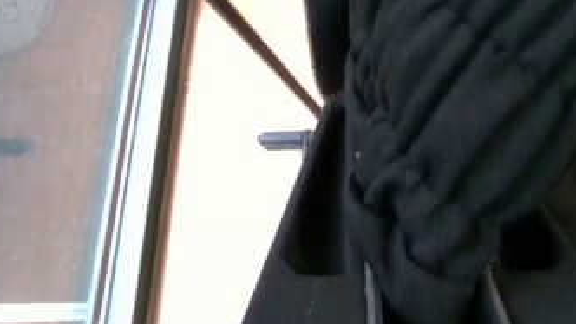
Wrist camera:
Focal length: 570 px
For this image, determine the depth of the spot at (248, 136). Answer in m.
1.387 m
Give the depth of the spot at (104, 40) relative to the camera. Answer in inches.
54.6 in
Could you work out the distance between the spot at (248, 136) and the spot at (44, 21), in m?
0.495 m
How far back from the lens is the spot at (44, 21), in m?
1.207 m
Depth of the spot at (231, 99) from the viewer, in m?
1.430 m
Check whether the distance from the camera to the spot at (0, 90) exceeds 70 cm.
yes
